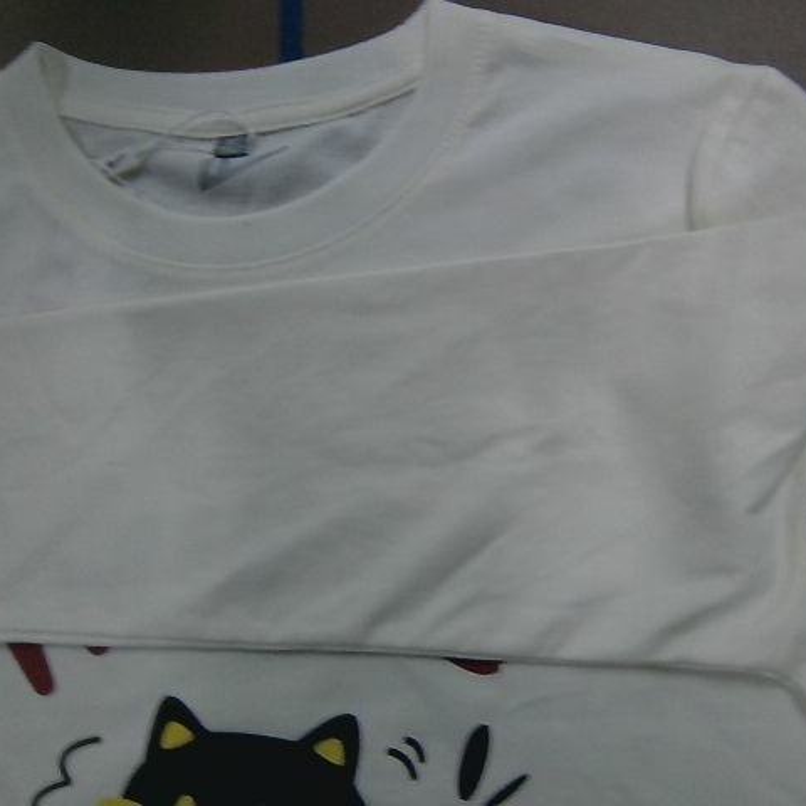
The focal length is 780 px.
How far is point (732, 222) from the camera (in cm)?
29.7
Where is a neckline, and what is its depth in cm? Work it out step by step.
Pixel: (427, 54)
Edge pixels: (28, 167), (461, 120)
Apparent size = √((461 - 28)² + (167 - 120)²) = 436 px
Actual size ≈ 18.1 cm
Depth = focal length · actual size / apparent size = 780 · 18.1 / 436 = 32.4 cm
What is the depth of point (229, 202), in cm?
31.3
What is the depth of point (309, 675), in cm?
29.1
